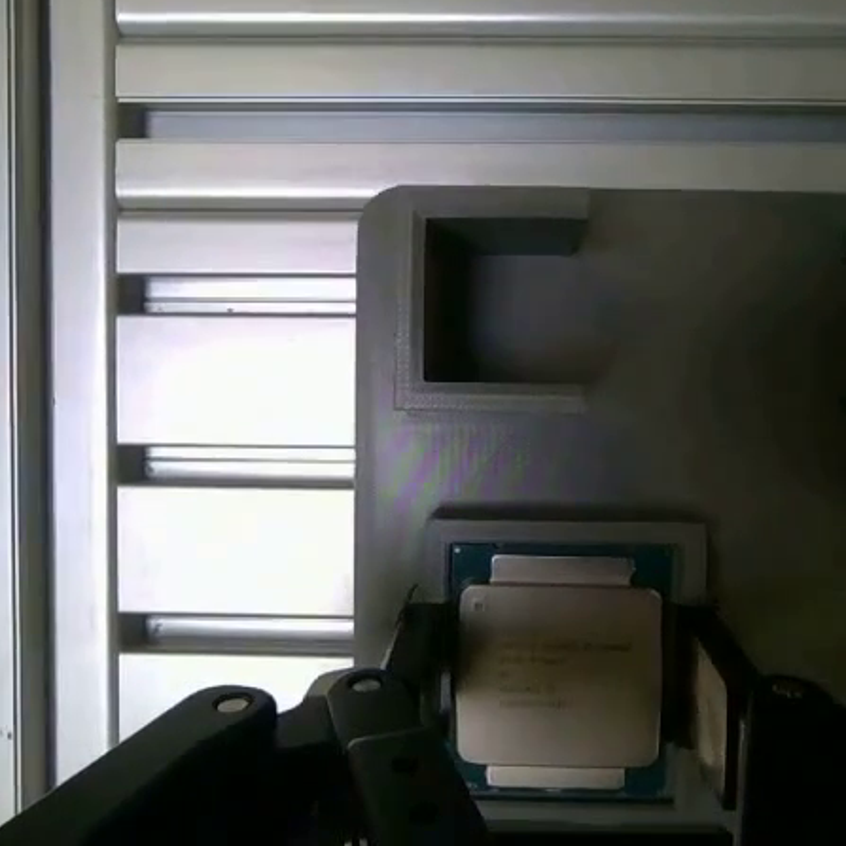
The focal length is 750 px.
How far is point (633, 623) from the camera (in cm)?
15.6
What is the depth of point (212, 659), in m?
0.17
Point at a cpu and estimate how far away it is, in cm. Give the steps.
Position in the image: (561, 665)
Edge pixels: (568, 523), (568, 795)
Span in the image = 795 - 523 = 272 px
True span ≈ 5.8 cm
Distance = focal length * true span / span in the image = 750 * 5.8 / 272 = 16.0 cm
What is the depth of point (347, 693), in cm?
10.7
